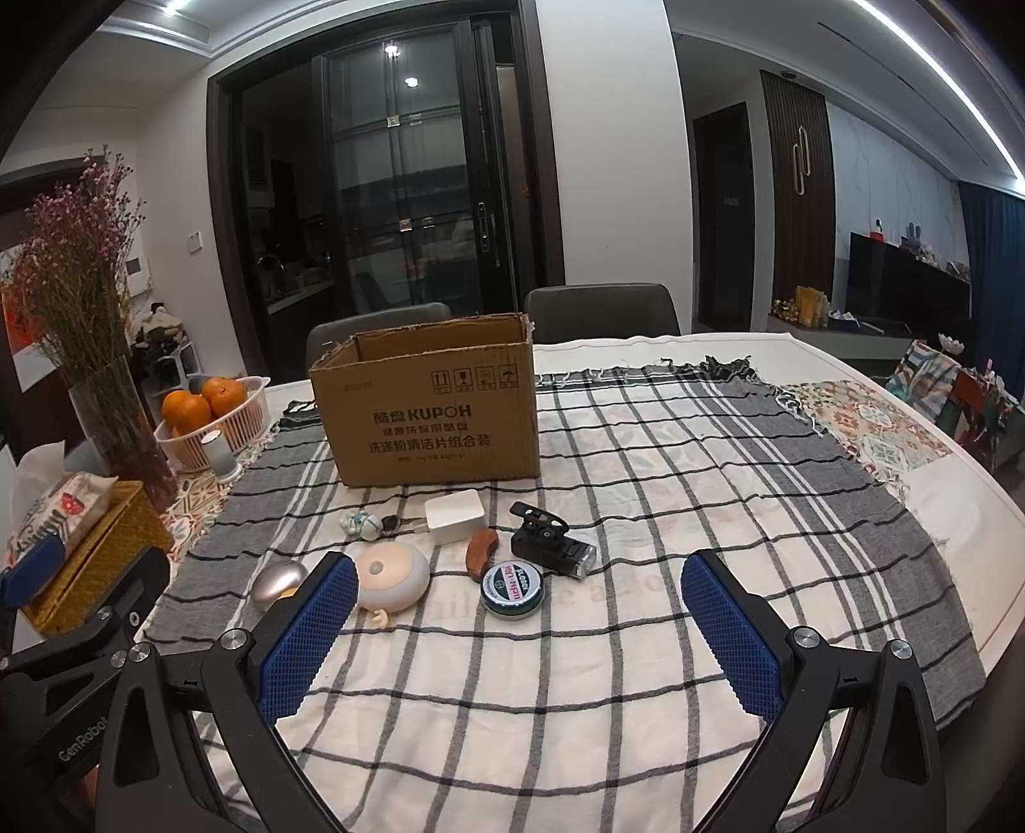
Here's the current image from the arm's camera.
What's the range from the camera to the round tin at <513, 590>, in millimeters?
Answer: 285 millimeters
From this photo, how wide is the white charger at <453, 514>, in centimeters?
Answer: 5.5 centimeters
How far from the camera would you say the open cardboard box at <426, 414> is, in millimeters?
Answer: 388 millimeters
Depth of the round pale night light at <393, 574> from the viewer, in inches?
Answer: 11.4 inches
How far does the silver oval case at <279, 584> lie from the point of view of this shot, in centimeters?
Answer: 28.7 centimeters
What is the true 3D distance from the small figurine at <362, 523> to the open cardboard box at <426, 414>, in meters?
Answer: 0.126 meters
